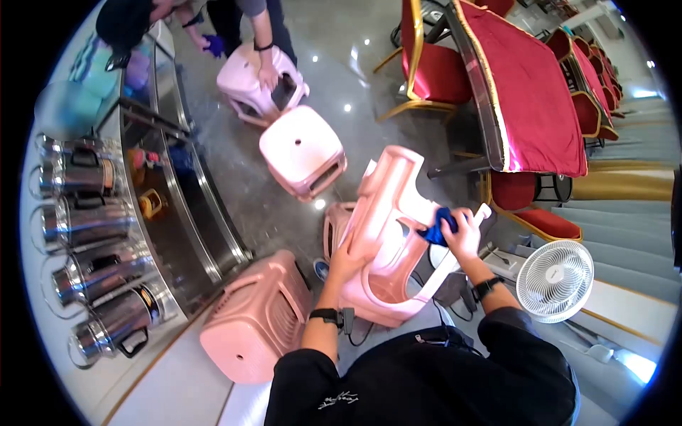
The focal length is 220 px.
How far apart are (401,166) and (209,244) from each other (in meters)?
1.223

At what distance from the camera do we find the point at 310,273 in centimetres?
142.1

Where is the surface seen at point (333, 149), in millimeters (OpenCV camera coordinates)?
(-92, -291, 874)

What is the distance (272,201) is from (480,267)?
114.1 cm

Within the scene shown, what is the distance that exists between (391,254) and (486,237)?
0.980m

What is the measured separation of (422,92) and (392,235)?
71.3 centimetres

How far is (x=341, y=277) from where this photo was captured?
21.56 inches

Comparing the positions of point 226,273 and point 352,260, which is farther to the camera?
point 226,273

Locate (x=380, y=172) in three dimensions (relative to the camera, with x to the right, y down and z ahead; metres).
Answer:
(0.068, -0.133, 0.607)

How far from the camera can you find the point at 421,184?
1.419 m

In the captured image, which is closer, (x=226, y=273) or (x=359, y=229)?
(x=359, y=229)

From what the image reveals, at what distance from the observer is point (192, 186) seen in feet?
3.401

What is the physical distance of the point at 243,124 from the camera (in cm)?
114.8

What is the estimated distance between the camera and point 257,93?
2.593 ft

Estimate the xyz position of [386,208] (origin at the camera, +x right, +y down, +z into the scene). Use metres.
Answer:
(0.081, -0.030, 0.577)

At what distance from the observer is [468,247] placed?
19.56 inches

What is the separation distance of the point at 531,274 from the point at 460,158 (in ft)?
2.759

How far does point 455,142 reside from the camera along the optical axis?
4.460 feet

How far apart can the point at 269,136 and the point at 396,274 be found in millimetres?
796

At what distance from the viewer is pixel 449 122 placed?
1.327 meters
